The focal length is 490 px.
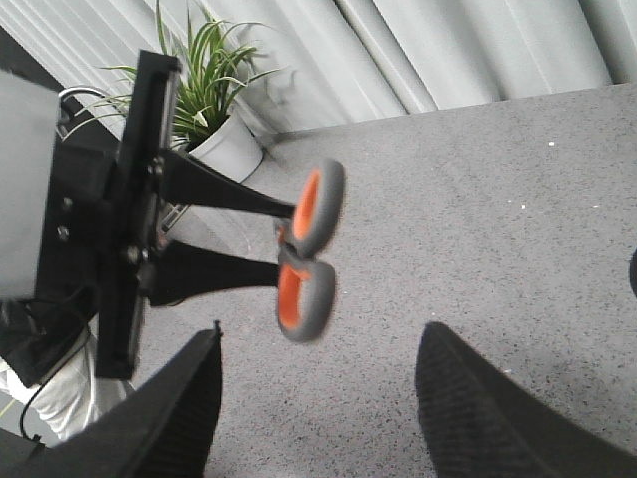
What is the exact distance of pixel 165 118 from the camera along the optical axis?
0.24 metres

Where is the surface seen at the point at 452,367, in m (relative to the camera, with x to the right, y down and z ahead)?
(0.025, 0.024, 0.091)

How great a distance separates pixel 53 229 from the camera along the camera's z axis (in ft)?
0.72

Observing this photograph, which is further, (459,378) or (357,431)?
(357,431)

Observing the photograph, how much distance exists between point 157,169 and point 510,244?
15.44 inches

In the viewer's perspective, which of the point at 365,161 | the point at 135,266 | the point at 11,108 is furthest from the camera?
the point at 365,161

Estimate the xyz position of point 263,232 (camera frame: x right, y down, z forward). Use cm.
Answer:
(-10.2, -1.2, 90.7)

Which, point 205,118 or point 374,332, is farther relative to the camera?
point 205,118

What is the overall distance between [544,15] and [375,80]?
1.074ft

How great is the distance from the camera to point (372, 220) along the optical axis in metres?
0.70

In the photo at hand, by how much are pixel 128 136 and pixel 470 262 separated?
395mm

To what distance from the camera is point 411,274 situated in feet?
1.88

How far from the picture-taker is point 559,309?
1.393 ft

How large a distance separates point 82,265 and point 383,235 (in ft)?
1.55

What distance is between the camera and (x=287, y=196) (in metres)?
0.95

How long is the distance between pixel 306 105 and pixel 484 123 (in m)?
0.48

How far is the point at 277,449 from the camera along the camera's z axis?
51.7 cm

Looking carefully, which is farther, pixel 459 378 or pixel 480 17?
pixel 480 17

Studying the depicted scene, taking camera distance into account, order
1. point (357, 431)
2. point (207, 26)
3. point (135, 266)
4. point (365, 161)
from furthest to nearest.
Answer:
point (207, 26), point (365, 161), point (357, 431), point (135, 266)

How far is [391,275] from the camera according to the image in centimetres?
59.1

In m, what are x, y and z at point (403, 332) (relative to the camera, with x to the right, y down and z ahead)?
(0.090, 0.098, 0.518)

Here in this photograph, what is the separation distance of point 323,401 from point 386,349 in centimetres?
8.6

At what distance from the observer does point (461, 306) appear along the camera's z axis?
1.621 ft
